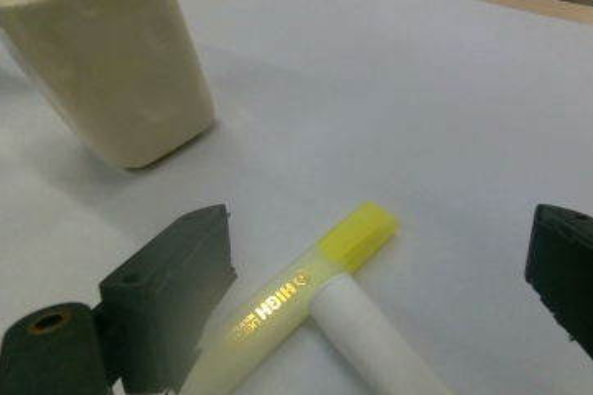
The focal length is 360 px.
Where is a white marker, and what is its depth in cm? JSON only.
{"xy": [378, 341], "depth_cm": 13.8}
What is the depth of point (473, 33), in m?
0.34
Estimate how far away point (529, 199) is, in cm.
20.7
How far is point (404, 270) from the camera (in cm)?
18.2
